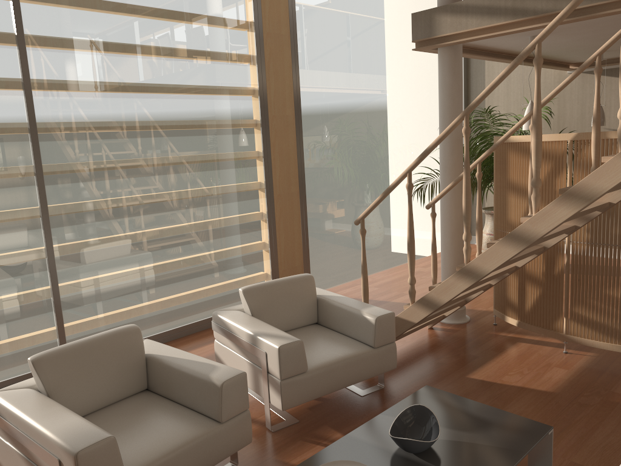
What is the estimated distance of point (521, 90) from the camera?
7.43 m

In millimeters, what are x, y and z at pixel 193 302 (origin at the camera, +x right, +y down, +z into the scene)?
(-1073, 638, 4943)

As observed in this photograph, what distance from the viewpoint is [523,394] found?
11.4ft

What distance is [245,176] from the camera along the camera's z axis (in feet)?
17.2

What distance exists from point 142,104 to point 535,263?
3.41 m

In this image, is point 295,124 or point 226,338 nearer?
point 226,338

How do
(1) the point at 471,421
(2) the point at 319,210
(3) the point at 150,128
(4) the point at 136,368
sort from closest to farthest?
(1) the point at 471,421 < (4) the point at 136,368 < (3) the point at 150,128 < (2) the point at 319,210

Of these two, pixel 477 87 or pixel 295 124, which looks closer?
pixel 295 124

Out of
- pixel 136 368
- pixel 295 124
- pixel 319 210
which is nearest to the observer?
pixel 136 368

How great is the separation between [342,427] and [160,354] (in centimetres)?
115

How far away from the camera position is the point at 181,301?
4.85 meters

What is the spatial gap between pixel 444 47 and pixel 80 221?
3268mm

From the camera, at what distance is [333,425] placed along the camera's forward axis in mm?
3228

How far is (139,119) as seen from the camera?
4432 millimetres

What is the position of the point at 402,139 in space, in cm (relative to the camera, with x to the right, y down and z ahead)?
(119, -122, 699)

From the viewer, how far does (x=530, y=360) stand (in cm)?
397

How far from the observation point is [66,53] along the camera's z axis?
399 centimetres

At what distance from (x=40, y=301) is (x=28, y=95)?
1502mm

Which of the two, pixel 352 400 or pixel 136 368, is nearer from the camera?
pixel 136 368

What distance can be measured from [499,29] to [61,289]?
387 centimetres

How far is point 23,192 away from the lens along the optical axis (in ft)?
12.7

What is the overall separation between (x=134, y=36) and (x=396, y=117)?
358 cm

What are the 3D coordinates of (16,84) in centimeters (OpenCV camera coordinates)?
(-207, -105, 379)
